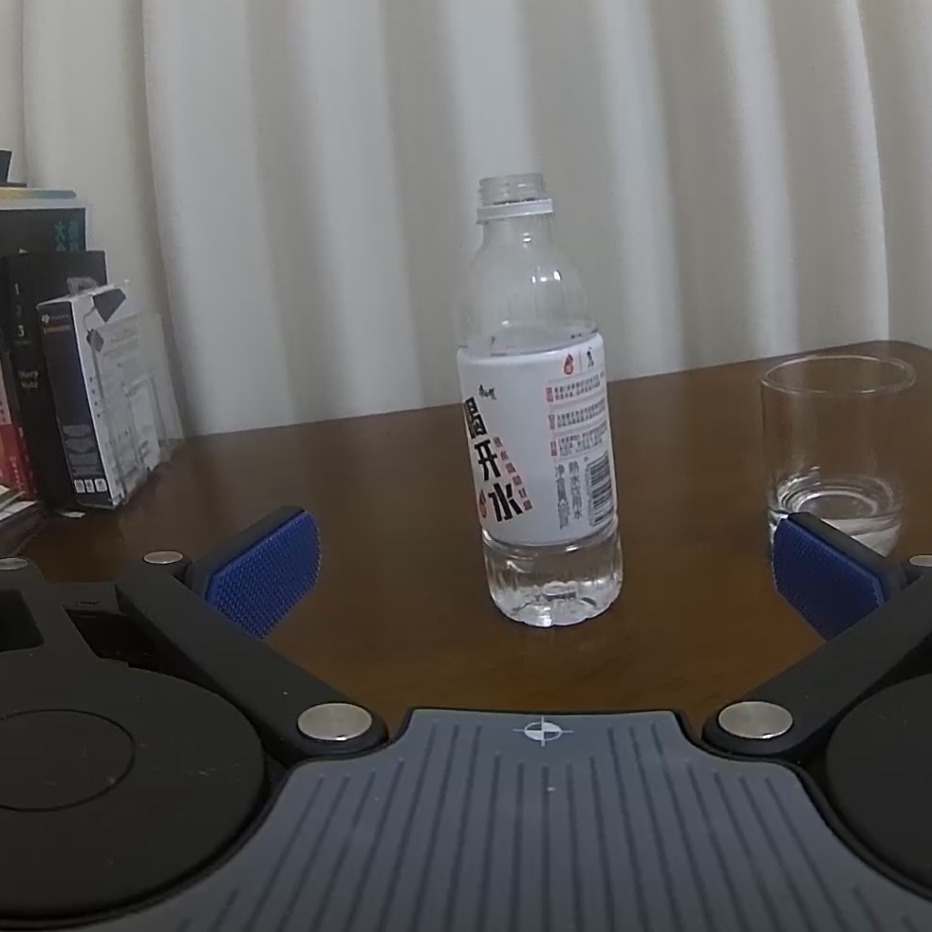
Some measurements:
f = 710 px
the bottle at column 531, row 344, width 5.3cm
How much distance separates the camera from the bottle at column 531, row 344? 25.1cm
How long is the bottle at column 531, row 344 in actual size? 17.8cm
